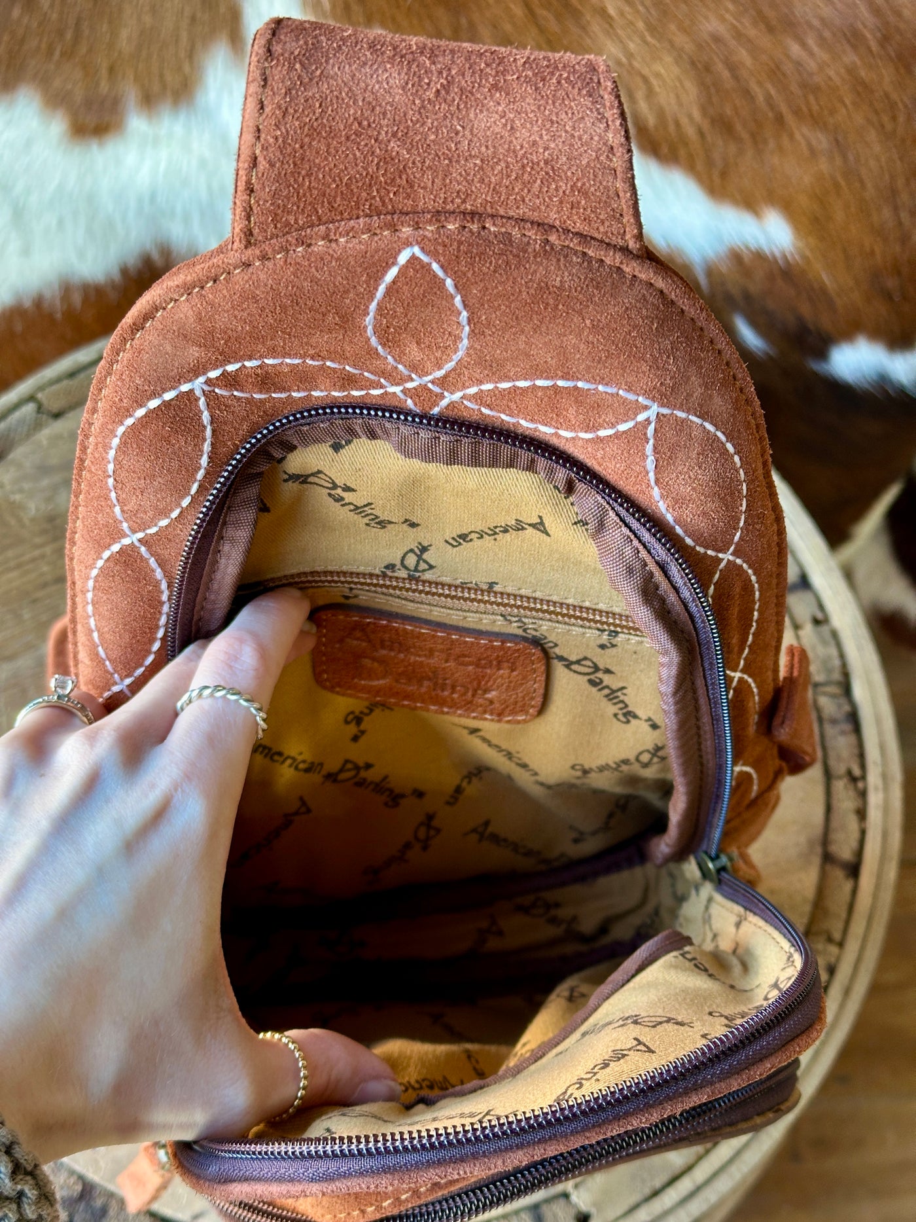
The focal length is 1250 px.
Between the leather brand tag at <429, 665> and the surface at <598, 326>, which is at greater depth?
the leather brand tag at <429, 665>
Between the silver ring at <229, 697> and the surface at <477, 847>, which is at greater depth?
the surface at <477, 847>
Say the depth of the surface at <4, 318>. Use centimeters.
The surface at <4, 318> sits about 50.8 cm away.
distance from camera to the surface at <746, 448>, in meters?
That's 0.285 m.
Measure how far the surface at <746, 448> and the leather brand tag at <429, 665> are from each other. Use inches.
Close to 4.6 in.
